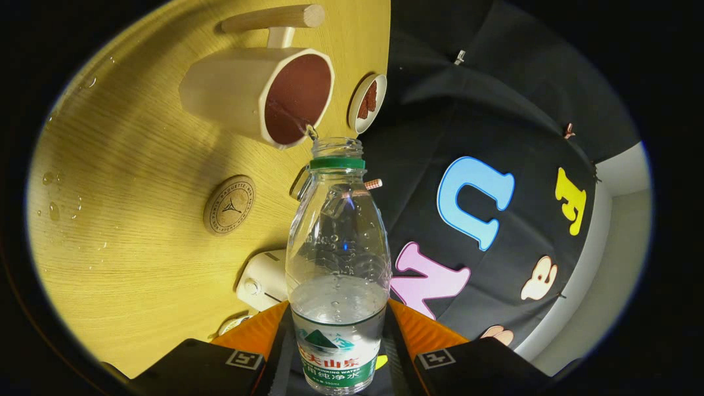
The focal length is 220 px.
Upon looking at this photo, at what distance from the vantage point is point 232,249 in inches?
10.72

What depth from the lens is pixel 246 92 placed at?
0.311 feet

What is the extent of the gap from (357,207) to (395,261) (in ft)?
2.009

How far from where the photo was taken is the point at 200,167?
0.177 metres

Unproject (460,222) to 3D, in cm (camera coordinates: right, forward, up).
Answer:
(37.0, 66.1, -9.0)

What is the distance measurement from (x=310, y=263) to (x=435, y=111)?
84.4cm

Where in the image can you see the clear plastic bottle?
[339,264]

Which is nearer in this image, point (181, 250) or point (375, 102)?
point (181, 250)

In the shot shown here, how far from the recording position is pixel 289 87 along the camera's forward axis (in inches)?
6.15

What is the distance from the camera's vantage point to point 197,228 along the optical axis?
0.640ft

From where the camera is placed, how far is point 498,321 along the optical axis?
0.590 m

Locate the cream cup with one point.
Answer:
(260, 93)

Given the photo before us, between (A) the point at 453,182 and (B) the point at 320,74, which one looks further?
(A) the point at 453,182

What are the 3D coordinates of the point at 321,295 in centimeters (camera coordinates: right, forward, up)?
(-1.5, 9.5, -5.5)

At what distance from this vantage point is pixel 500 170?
2.222 ft

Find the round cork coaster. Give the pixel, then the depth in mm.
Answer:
(229,205), 234 mm

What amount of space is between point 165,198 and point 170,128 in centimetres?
7.4

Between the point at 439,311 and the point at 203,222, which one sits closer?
the point at 203,222

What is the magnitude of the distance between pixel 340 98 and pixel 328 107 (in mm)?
53

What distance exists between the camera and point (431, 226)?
2.185ft
